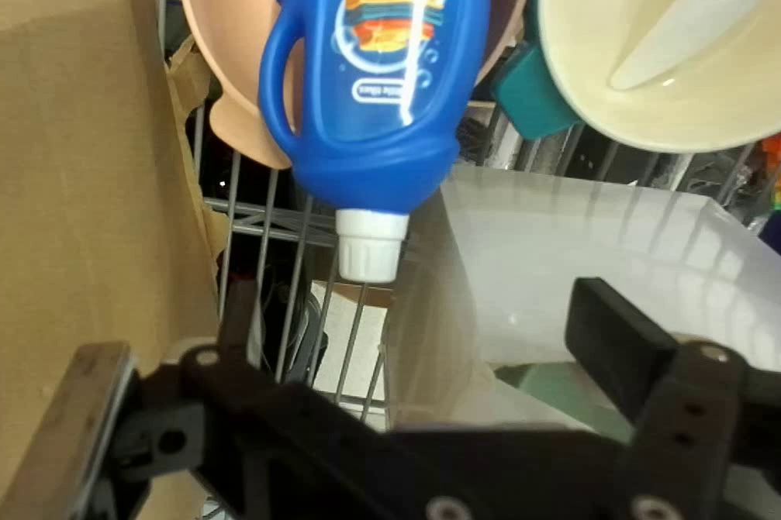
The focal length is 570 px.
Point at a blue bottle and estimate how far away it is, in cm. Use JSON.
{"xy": [386, 17], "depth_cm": 17.4}
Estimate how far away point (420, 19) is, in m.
0.17
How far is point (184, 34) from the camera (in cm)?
26.0
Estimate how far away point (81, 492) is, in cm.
7.9
